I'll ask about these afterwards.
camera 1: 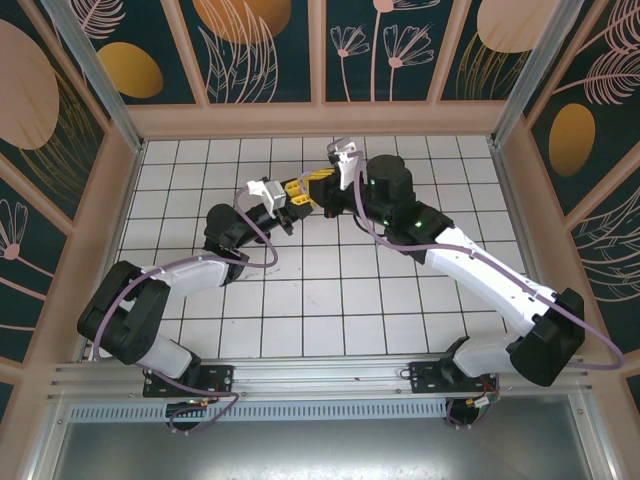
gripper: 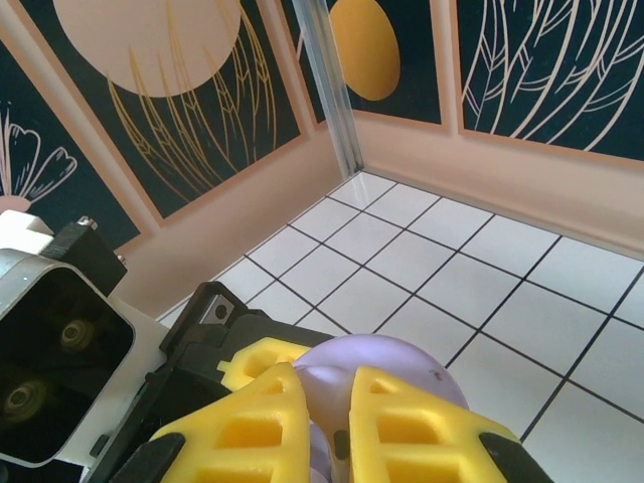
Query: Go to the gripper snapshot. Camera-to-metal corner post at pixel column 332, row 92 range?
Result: 30.3 in
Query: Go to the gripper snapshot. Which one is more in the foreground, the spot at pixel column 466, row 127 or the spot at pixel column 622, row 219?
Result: The spot at pixel column 622, row 219
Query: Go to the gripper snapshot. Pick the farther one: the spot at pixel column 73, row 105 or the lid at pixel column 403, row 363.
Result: The spot at pixel column 73, row 105
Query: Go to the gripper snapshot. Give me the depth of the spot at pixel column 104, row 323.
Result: 4.5 in
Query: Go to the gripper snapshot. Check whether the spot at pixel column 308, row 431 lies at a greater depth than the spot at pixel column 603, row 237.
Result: No
